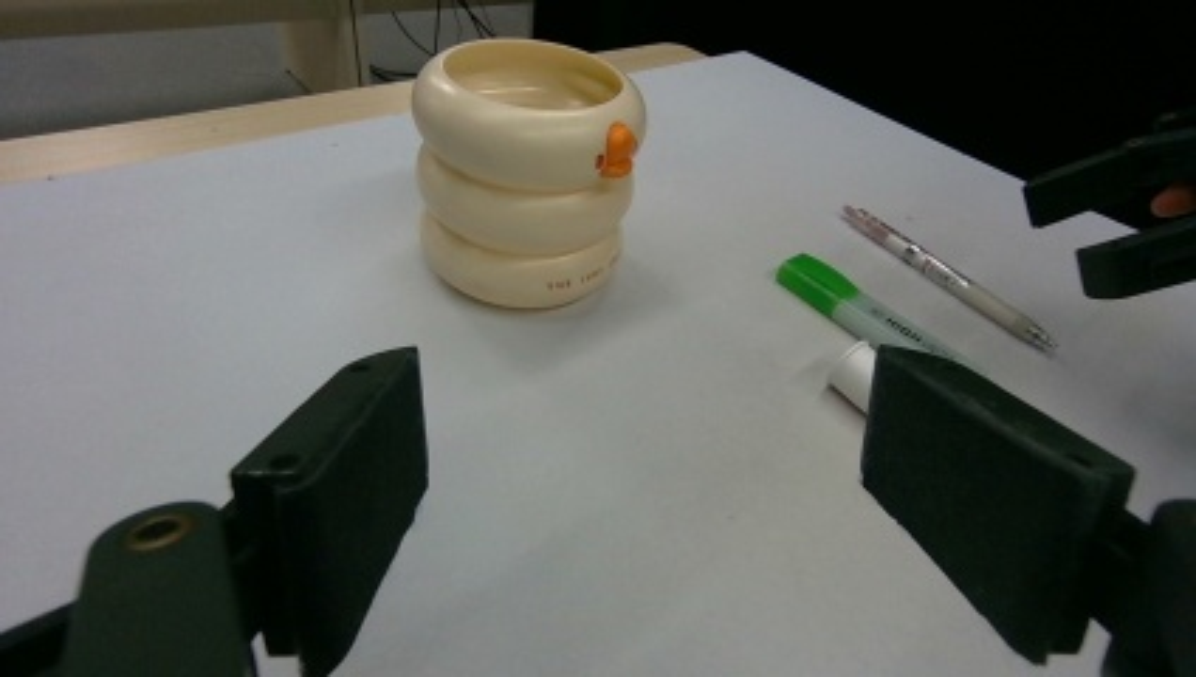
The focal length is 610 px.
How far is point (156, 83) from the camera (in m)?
1.861
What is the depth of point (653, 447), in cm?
25.0
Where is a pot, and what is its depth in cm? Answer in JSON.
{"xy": [523, 170], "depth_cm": 24.3}
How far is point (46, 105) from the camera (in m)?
1.676
